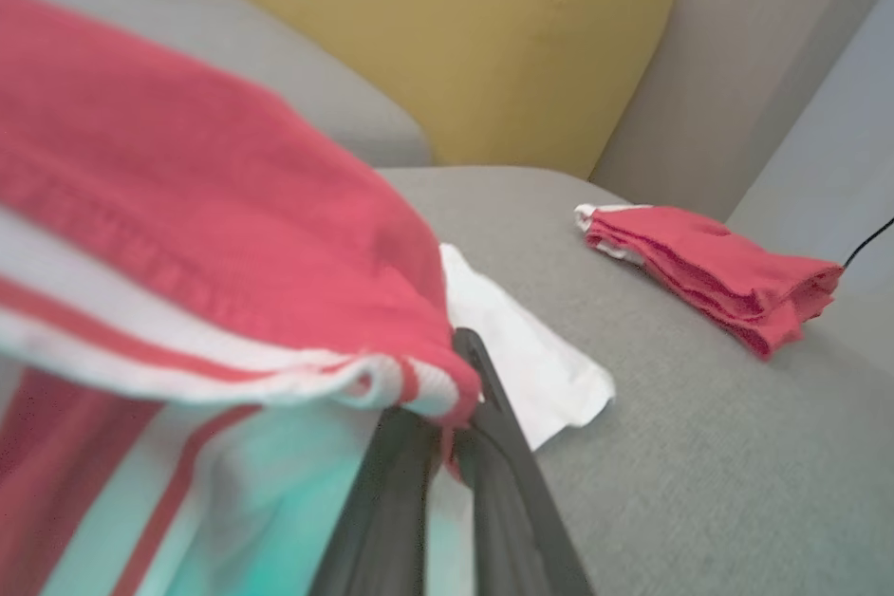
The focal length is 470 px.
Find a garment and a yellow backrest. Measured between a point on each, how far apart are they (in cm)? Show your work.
Garment: at (754, 288), depth ≈ 29.2 cm
Yellow backrest: at (501, 32), depth ≈ 56.4 cm
Offset across the image ≈ 34.8 cm
Depth offset = 56.4 - 29.2 = 27.2 cm
Straight-line distance = √(offset across the image² + depth offset²) = √(34.8² + 27.2²) = 44.2 cm
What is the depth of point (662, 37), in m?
0.684
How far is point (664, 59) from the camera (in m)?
0.692
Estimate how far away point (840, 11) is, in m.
0.596
